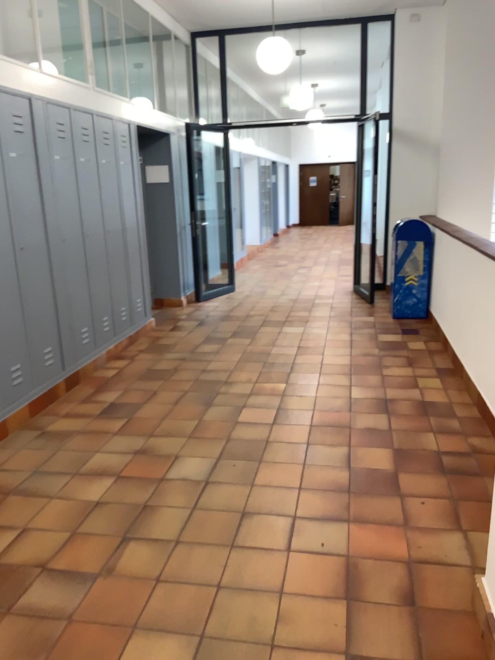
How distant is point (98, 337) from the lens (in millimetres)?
4891

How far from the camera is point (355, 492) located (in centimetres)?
277

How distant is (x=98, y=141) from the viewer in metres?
4.72

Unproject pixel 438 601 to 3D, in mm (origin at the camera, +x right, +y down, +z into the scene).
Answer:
(708, 1025, 2039)

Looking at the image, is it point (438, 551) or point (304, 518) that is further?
point (304, 518)

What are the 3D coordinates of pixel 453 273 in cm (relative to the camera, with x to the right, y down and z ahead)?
(177, -42, 472)

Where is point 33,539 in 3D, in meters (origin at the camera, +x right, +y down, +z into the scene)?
(-0.95, 0.97, 2.47)

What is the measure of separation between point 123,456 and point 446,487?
177 cm

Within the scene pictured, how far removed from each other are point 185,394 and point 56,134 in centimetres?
215

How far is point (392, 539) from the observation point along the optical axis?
239 cm

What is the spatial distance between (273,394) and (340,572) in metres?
1.96

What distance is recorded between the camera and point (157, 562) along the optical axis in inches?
90.3

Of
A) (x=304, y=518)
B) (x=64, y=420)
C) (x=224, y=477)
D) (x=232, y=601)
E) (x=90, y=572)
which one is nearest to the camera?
(x=232, y=601)

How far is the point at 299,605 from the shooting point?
204cm

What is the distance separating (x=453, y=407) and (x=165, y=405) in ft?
6.58

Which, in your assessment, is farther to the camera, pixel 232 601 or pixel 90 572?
pixel 90 572

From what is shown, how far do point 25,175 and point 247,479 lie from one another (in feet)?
8.15

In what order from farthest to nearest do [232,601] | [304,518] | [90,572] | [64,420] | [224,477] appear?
[64,420] → [224,477] → [304,518] → [90,572] → [232,601]

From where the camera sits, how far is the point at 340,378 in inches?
172

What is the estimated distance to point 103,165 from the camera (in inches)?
189

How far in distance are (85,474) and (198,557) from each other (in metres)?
0.99

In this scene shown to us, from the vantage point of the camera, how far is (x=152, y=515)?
2623 millimetres
